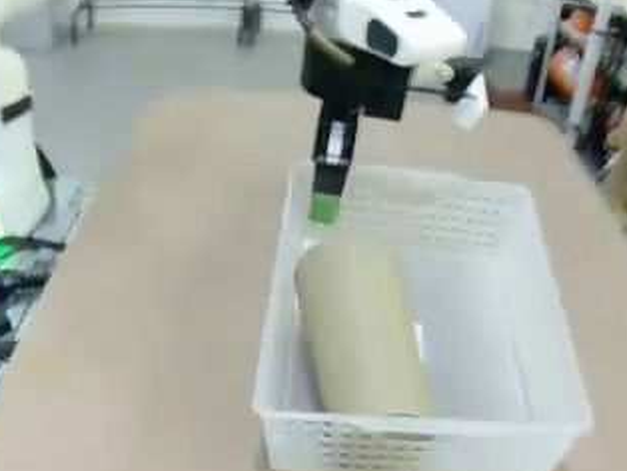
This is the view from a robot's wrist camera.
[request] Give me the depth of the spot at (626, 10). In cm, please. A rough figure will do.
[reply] about 260 centimeters
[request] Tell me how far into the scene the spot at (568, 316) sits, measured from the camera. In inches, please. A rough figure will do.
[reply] about 25 inches
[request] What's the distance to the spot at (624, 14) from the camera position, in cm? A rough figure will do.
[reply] about 263 centimeters
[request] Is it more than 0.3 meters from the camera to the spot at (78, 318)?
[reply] yes
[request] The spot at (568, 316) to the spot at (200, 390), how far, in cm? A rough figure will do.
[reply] about 33 centimeters
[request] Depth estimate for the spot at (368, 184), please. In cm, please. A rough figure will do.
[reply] about 64 centimeters
